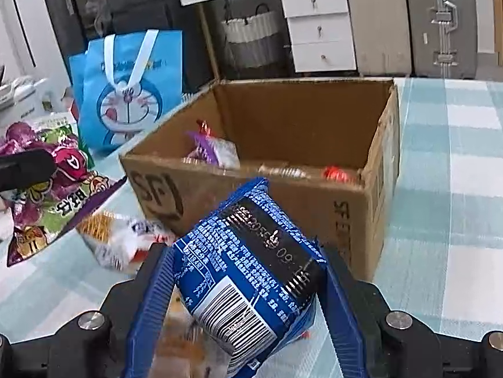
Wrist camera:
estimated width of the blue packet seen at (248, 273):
4.6 centimetres
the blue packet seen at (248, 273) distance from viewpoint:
11.2 centimetres
